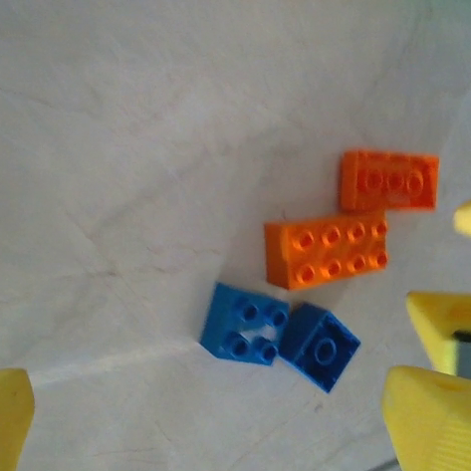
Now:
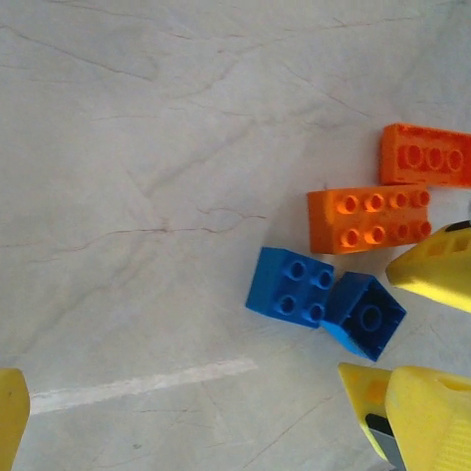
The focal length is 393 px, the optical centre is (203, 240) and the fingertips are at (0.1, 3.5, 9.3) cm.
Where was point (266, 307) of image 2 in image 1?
[218, 350]
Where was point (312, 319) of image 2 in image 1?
[265, 359]
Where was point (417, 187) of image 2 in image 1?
[375, 217]
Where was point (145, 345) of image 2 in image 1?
[95, 390]
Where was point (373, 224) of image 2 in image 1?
[330, 258]
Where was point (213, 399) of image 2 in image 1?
[167, 436]
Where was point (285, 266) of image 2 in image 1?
[237, 308]
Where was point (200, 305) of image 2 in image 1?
[153, 346]
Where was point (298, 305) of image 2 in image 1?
[250, 346]
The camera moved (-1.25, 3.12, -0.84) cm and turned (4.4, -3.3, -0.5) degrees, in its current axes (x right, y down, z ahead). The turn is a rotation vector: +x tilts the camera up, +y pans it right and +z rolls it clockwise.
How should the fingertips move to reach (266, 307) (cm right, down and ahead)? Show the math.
Same point in image 1: (218, 350)
Lens distortion: small
Corrected for the turn = (218, 350) rotated by (-4.4, 3.3, 0.5) degrees = (240, 384)
Disparity in y = 384 - 307 = 77 px
Pixels from centre = 384 - 240 = 144 px
Depth = (focal length × move down - pixels from centre × move ahead) / disparity = (393 × 3.12 - 144 × (-0.84)) / 77 = (1226.16 - (-120.96)) / 77 = 1347.12 / 77 = 17.5 cm
Right of the camera = (x - centre x) × depth / focal length = (266 - 203) × 17.5 / 393 = 2.8 cm
Down from the camera = (y - centre y) × depth / focal length = (307 - 240) × 17.5 / 393 = 3.0 cm
Offset = (right, down, depth) - fingertips = (2.8, 3.0, 17.5) - (0.1, 3.5, 9.3) = (2.7, -0.5, 8.2) cm
Between the fingers? no
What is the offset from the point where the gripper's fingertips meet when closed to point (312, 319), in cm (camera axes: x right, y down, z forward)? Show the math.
Same point in image 1: (265, 359)
Lens distortion: small
Corrected for the turn = (265, 359) rotated by (-4.4, 3.3, 0.5) degrees = (289, 395)
Disparity in y = 395 - 319 = 76 px
Pixels from centre = 395 - 240 = 155 px
Depth = (focal length × move down - pixels from centre × move ahead) / disparity = (393 × 3.12 - 155 × (-0.84)) / 76 = (1226.16 - (-130.2)) / 76 = 1356.36 / 76 = 17.8 cm
Right of the camera = (x - centre x) × depth / focal length = (312 - 203) × 17.8 / 393 = 4.9 cm
Down from the camera = (y - centre y) × depth / focal length = (319 - 240) × 17.8 / 393 = 3.6 cm
Offset = (right, down, depth) - fingertips = (4.9, 3.6, 17.8) - (0.1, 3.5, 9.3) = (4.8, 0.1, 8.5) cm
Between the fingers? no
